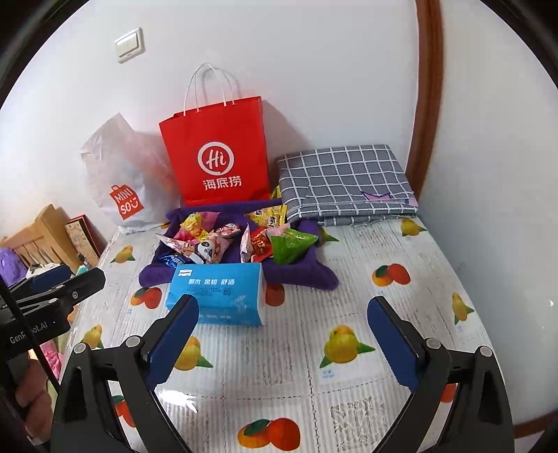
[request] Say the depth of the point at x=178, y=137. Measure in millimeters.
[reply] Maybe 395 mm.
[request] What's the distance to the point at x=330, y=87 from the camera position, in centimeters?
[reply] 44.4 cm.
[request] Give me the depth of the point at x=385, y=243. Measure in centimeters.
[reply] 43.3 cm from the camera.
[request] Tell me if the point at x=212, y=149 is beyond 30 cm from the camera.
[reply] Yes
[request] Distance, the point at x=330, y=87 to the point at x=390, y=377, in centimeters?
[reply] Roughly 62.4 cm.
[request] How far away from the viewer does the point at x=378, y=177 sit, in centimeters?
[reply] Its depth is about 52.2 cm.
